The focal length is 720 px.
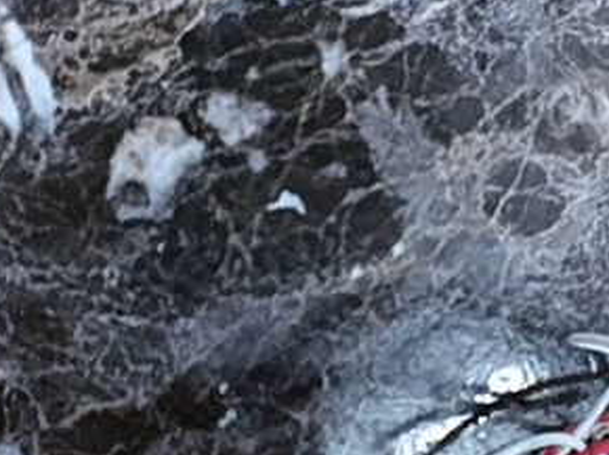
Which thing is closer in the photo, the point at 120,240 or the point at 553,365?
the point at 120,240

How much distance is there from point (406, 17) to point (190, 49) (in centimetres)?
4.0

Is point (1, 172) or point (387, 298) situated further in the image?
point (387, 298)

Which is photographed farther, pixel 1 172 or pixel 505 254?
pixel 505 254

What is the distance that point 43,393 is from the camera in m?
0.10

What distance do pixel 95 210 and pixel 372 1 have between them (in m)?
0.06

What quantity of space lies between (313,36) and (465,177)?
3.7cm

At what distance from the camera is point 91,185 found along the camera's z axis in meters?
0.10

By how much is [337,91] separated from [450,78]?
2.3cm

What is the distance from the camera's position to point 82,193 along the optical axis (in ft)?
0.34

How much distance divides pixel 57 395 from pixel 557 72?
0.11m

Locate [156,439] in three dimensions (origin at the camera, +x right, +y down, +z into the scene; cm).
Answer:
(-2.3, 3.3, 10.7)

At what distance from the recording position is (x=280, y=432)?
4.52 inches

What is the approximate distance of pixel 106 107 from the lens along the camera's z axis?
10.4 centimetres

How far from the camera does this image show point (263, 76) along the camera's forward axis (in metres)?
0.11

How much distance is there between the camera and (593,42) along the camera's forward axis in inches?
5.53

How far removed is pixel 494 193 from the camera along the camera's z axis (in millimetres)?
130

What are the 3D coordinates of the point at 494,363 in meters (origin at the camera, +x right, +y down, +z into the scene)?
(0.035, 0.026, 0.130)

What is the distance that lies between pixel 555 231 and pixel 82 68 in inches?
3.63

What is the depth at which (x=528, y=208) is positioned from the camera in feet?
0.44

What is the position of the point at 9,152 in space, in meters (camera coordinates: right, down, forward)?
(-0.043, -0.010, 0.099)
